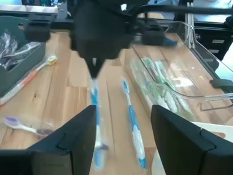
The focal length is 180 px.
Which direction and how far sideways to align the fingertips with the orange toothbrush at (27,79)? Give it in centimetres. Roughly 18.9 centimetres left for the orange toothbrush at (27,79).
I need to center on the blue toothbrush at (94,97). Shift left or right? The answer is left.
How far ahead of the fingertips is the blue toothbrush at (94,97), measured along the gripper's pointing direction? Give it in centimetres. 24.7 centimetres from the fingertips.
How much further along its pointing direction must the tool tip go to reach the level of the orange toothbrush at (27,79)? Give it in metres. Roughly 0.271 metres ahead of the tips.
